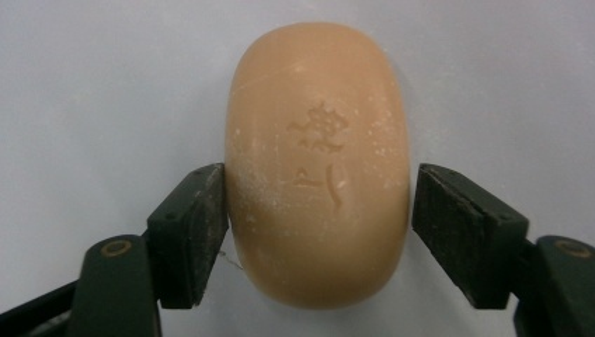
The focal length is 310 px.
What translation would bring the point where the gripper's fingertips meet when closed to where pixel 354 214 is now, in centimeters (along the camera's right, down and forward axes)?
(0.6, 0.5, -3.5)

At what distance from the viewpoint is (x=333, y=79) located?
7.8 cm

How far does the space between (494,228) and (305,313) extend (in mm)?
73

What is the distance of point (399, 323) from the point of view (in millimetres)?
109

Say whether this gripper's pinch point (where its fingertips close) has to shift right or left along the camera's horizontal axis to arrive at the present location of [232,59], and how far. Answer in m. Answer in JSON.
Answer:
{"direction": "left", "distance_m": 0.034}

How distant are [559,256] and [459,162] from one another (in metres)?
0.055

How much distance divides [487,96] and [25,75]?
17.7 cm

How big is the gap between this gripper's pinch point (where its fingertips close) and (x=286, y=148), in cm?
3.9

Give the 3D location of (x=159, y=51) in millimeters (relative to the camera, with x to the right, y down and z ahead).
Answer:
(-53, -45, 118)

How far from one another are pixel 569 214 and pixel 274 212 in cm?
10.7

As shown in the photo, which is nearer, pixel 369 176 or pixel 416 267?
pixel 369 176

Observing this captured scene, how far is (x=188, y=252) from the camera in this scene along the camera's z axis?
0.215 feet

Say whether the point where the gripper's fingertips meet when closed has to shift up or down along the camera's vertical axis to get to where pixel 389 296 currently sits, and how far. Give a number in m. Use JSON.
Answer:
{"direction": "down", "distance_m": 0.040}

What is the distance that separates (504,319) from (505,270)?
4.7 cm

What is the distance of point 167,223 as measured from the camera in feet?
0.207

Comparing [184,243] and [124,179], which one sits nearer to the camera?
[184,243]

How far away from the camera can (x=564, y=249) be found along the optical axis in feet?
0.204

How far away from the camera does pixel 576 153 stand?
0.109 meters

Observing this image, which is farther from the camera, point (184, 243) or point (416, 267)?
point (416, 267)

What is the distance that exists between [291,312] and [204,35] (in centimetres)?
11.0

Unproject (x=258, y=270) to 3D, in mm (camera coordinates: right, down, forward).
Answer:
(-10, 28, 83)

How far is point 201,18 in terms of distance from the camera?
0.118m

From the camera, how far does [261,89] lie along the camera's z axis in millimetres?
79

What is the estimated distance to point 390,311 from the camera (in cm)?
11.0

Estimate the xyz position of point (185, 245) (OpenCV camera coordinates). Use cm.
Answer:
(-2.4, 1.6, 6.5)
